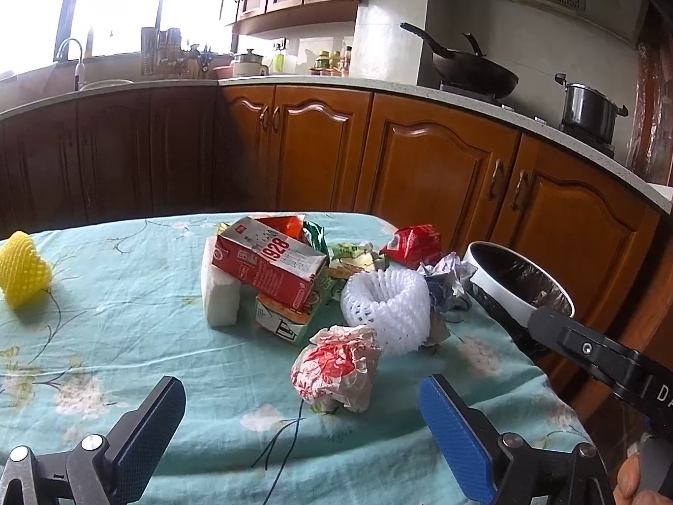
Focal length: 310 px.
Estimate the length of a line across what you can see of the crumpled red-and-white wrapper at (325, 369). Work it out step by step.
Real size ≈ 6.3 cm
Endpoints: (290, 369), (377, 369)
Apparent size = 377 - 290 = 87 px
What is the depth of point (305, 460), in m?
0.181
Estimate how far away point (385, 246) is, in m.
0.452
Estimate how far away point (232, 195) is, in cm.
148.2
